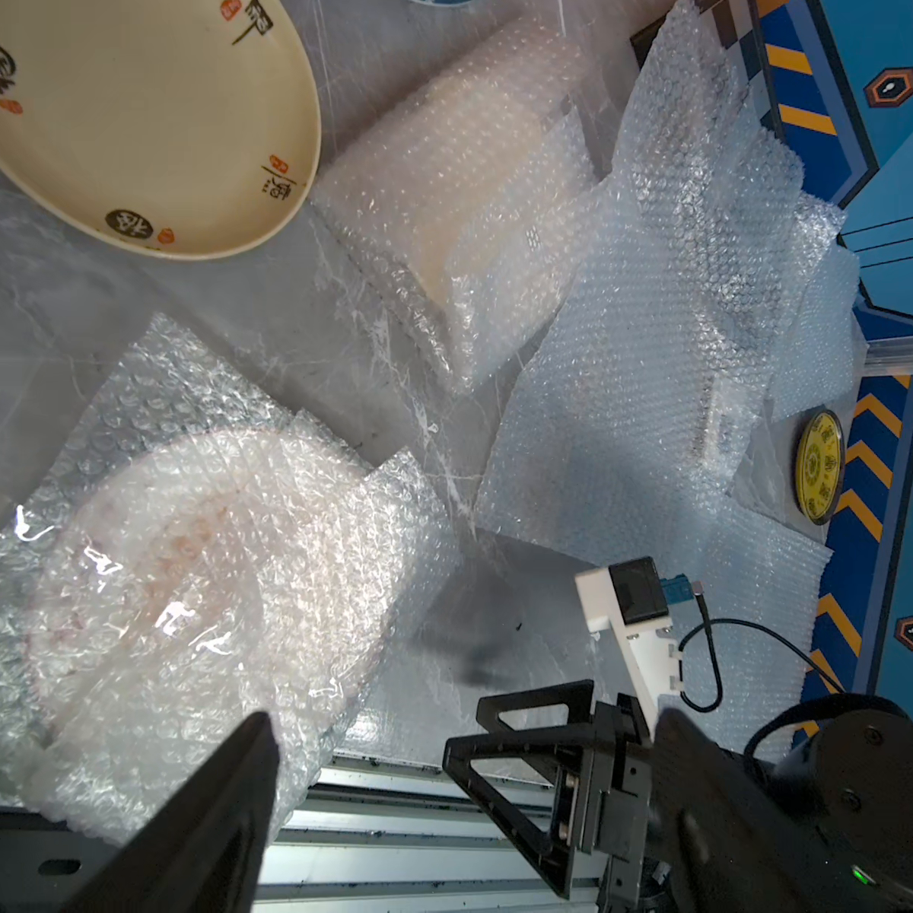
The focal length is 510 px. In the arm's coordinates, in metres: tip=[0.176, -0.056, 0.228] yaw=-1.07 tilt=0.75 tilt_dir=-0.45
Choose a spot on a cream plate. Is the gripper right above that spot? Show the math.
Cream plate: pixel (142, 109)
Spot straight below the gripper: (231, 540)
Error right in the picture ~ -0.029 m
Error up in the picture ~ 0.189 m
Picture right, in the arm's axes = (cos(yaw), sin(yaw)) = (cos(-1.07), sin(-1.07)) = (0.480, -0.877)
Picture up, in the arm's axes = (-sin(yaw), cos(yaw)) = (0.877, 0.480)
Move = error right * picture right + error up * picture up = -0.029 * (0.480, -0.877) + 0.189 * (0.877, 0.480) = (0.152, 0.116) m
New position = tip + move = (0.176, -0.056) + (0.152, 0.116) = (0.328, 0.060) m
Length of the move = sqrt(0.152**2 + 0.116**2) = 0.191 m
Lined up (within 0.02 m)? 0.191 >= 0.02, so no
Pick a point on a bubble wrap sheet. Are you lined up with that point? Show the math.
Bubble wrap sheet: pixel (203, 575)
Spot straight below the gripper: (231, 540)
Error right in the picture ~ -0.013 m
Error up in the picture ~ -0.013 m
Picture right, in the arm's axes = (cos(yaw), sin(yaw)) = (cos(-1.07), sin(-1.07)) = (0.480, -0.877)
Picture up, in the arm's axes = (-sin(yaw), cos(yaw)) = (0.877, 0.480)
Move = error right * picture right + error up * picture up = -0.013 * (0.480, -0.877) + (-0.013) * (0.877, 0.480) = (-0.018, 0.005) m
New position = tip + move = (0.176, -0.056) + (-0.018, 0.005) = (0.158, -0.051) m
Length of the move = sqrt((-0.018)**2 + 0.005**2) = 0.019 m
Lined up (within 0.02 m)? 0.019 < 0.02, so yes
